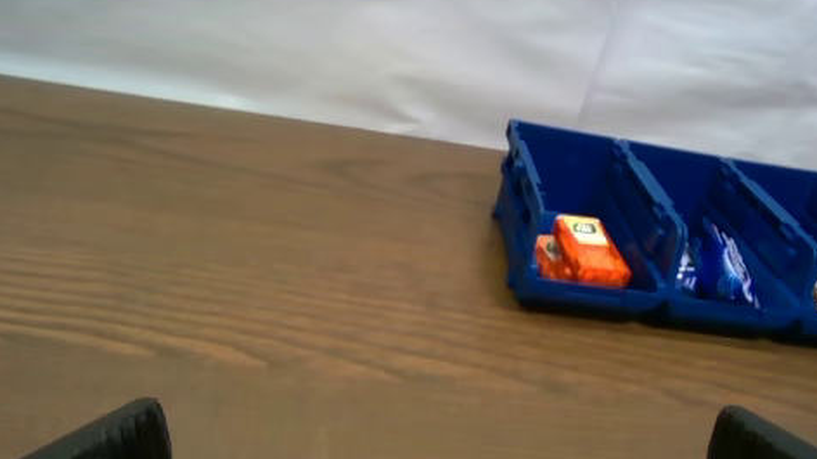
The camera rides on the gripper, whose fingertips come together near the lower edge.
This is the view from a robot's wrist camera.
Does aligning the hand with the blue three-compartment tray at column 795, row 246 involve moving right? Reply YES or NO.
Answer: YES.
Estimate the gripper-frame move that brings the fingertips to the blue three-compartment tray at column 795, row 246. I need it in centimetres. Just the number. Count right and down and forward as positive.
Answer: 24, 11, 29
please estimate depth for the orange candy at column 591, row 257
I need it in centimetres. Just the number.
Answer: 38
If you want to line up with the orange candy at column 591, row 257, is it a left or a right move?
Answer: right
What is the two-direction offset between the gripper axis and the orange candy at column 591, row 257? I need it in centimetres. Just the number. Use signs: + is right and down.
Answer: 9, 11
